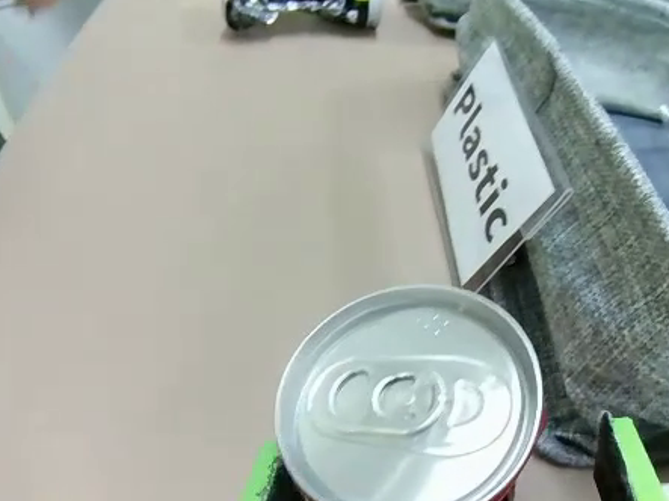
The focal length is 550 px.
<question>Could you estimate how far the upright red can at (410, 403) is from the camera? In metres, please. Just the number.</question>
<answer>0.097</answer>
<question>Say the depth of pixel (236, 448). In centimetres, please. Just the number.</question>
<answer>20.8</answer>
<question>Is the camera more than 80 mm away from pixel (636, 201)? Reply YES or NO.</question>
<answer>YES</answer>
